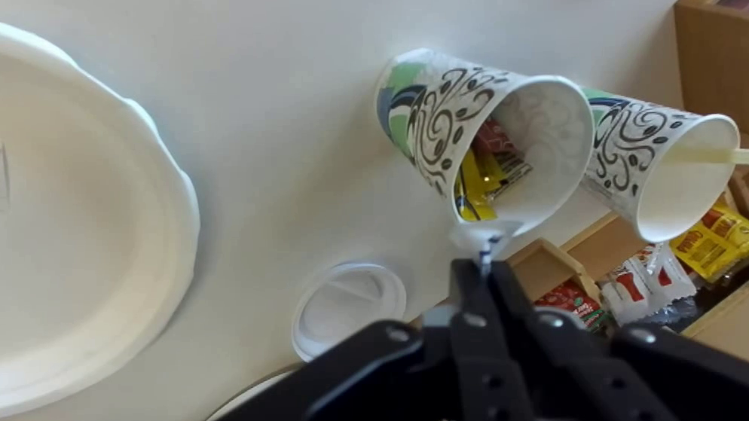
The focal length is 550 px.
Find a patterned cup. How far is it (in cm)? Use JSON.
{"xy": [660, 190], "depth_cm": 38.5}
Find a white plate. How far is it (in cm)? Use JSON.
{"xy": [44, 276], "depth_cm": 30.7}
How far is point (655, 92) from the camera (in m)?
0.466
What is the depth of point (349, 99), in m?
0.339
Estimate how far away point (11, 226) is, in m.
0.287
